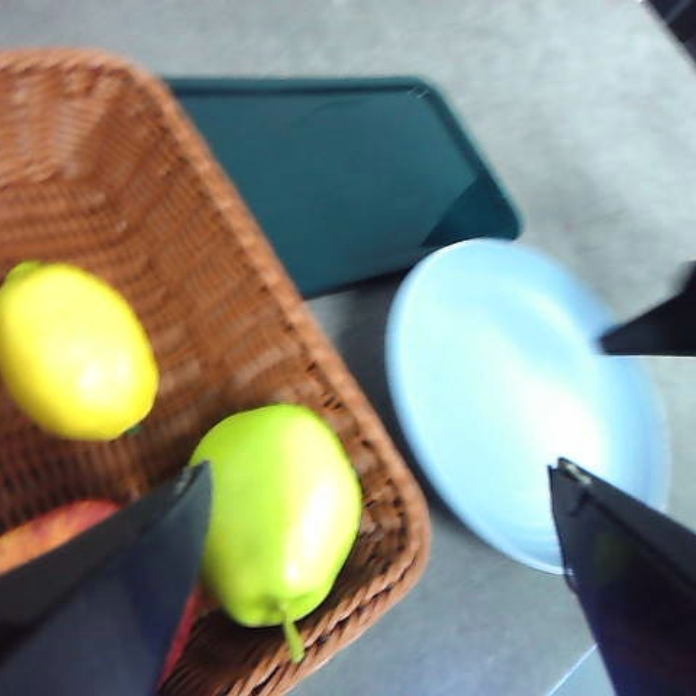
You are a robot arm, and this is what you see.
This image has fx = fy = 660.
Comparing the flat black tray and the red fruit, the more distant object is the flat black tray.
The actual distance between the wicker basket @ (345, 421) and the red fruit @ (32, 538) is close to 132 mm.
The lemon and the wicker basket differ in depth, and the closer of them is the lemon.
